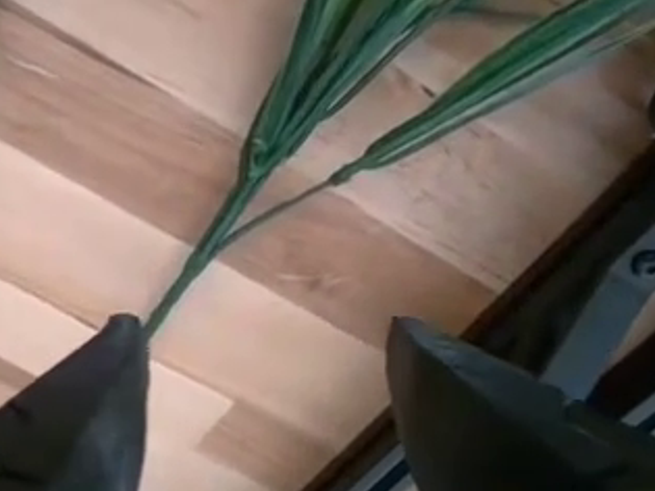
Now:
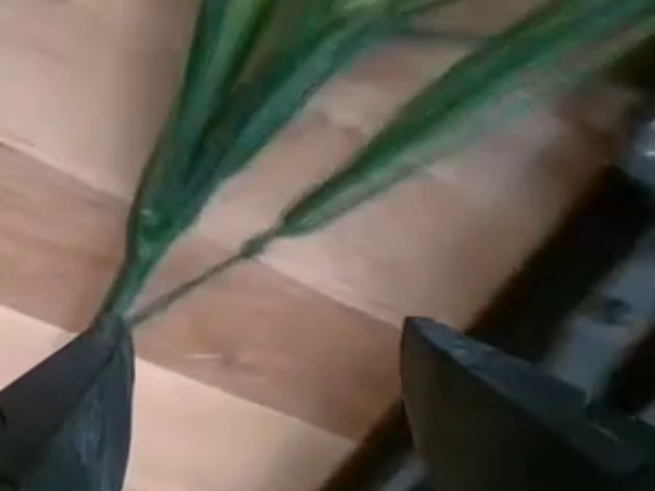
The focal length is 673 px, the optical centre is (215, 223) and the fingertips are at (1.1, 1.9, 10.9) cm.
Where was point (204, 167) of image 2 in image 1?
[308, 110]
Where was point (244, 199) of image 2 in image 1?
[337, 142]
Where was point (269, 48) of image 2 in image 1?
[364, 15]
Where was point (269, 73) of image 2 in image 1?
[362, 35]
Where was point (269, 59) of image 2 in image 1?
[363, 23]
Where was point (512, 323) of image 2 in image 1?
[560, 271]
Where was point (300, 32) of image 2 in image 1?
[389, 2]
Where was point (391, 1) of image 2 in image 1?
out of view
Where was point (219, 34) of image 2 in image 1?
[326, 1]
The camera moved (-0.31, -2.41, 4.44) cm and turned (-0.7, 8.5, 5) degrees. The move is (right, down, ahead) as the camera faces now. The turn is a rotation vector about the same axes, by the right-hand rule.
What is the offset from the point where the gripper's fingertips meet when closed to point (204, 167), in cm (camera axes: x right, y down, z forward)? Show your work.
In image 1: (308, 110)
Lens distortion: small
Without the rotation = (308, 110) rotated by (0.7, -8.5, -5) degrees = (197, 99)
Shift in y = 99 - 167 = -68 px
Pixels from centre = 99 - 223 = -124 px
Depth = (focal length · move down - pixels from centre · move ahead) / shift = (673 · (-2.41) - (-124) · 4.44) / (-68) = (-1621.93 - (-550.56)) / (-68) = -1071.37 / (-68) = 15.8 cm
Right of the camera = (x - centre x) · depth / focal length = (204 - 215) · 15.8 / 673 = -0.3 cm
Down from the camera = (y - centre y) · depth / focal length = (167 - 223) · 15.8 / 673 = -1.3 cm
From the fingertips = (right, down, depth) - fingertips = (-0.3, -1.3, 15.8) - (1.1, 1.9, 10.9) = (-1.4, -3.2, 4.9) cm
If I closed now, would that point be between the fingertips? no
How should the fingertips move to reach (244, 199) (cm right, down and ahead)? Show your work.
In image 1: (337, 142)
Lens distortion: small
Without the rotation = (337, 142) rotated by (0.7, -8.5, -5) degrees = (228, 129)
Shift in y = 129 - 199 = -70 px
Pixels from centre = 129 - 223 = -94 px
Depth = (focal length · move down - pixels from centre · move ahead) / shift = (673 · (-2.41) - (-94) · 4.44) / (-70) = (-1621.93 - (-417.36)) / (-70) = -1204.57 / (-70) = 17.2 cm
Right of the camera = (x - centre x) · depth / focal length = (244 - 215) · 17.2 / 673 = 0.7 cm
Down from the camera = (y - centre y) · depth / focal length = (199 - 223) · 17.2 / 673 = -0.6 cm
From the fingertips = (right, down, depth) - fingertips = (0.7, -0.6, 17.2) - (1.1, 1.9, 10.9) = (-0.4, -2.5, 6.3) cm
If I closed now, would that point be between the fingertips? no
